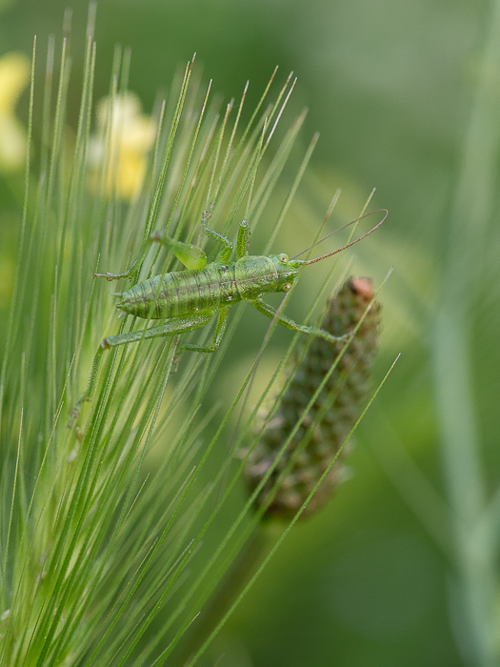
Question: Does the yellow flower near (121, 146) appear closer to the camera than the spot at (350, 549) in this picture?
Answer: yes

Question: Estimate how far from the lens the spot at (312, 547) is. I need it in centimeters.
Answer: around 11.0 cm

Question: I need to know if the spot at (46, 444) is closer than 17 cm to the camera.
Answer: yes

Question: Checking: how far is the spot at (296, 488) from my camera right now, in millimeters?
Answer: around 82 mm

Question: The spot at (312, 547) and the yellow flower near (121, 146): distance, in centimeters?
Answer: around 5.2 cm

